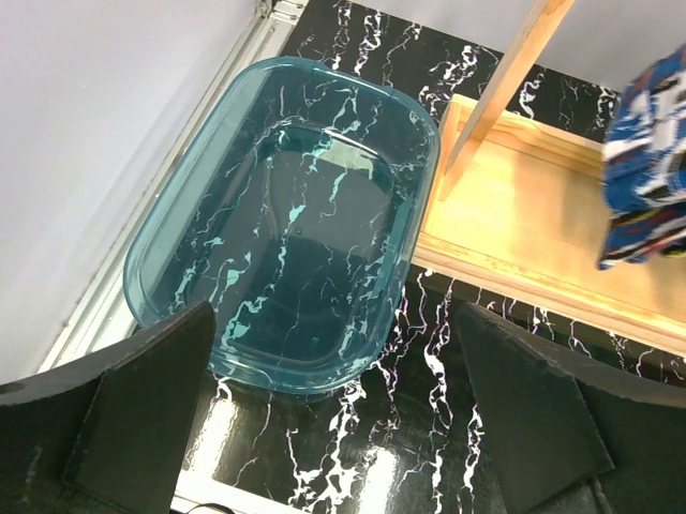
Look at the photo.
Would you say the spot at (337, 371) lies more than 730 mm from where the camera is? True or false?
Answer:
false
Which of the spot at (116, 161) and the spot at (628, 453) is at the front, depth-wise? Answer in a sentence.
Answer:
The spot at (628, 453) is closer.
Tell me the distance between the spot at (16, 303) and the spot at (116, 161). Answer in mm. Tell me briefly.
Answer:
178 mm or so.
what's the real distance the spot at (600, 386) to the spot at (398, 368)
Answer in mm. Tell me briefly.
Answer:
Close to 389 mm.
